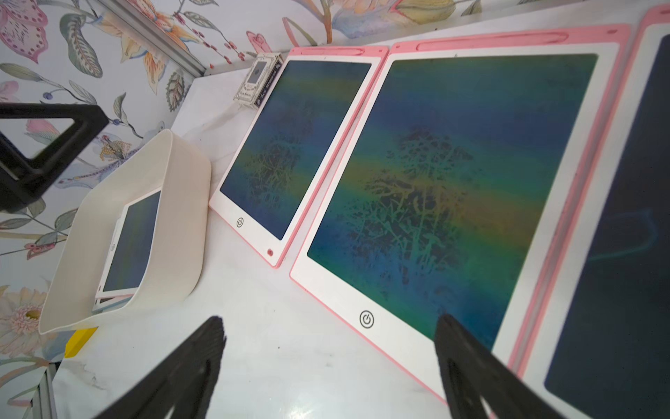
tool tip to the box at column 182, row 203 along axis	235 mm.
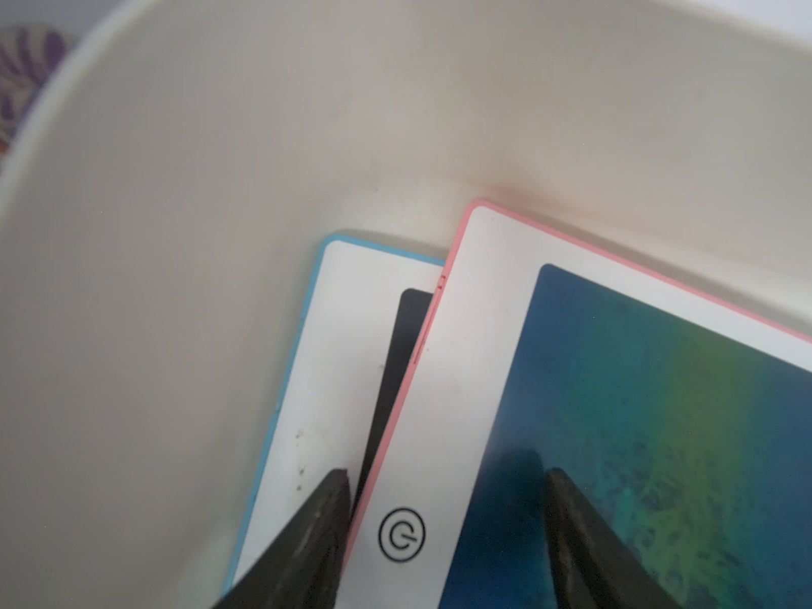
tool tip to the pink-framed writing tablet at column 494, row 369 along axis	19 mm.
